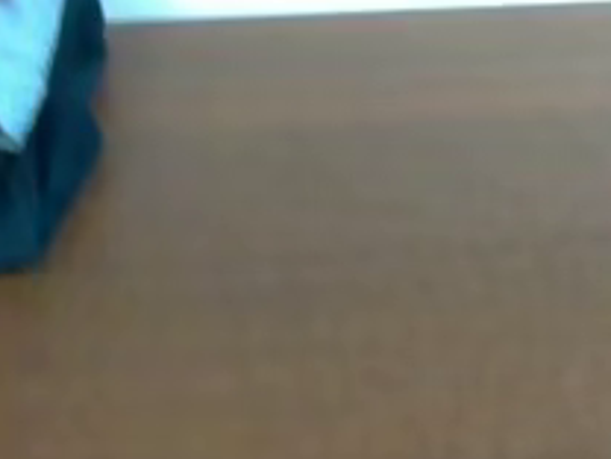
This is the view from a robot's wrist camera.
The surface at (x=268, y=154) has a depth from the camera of 18.6 inches.
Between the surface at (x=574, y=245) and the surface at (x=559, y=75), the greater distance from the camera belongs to the surface at (x=559, y=75).
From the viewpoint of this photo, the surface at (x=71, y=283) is 15.2 inches away.
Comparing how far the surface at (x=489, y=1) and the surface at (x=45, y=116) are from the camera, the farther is the surface at (x=489, y=1).
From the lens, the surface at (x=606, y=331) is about 14.8 inches away.
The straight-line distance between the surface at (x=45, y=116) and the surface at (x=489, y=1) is 13.4 inches.
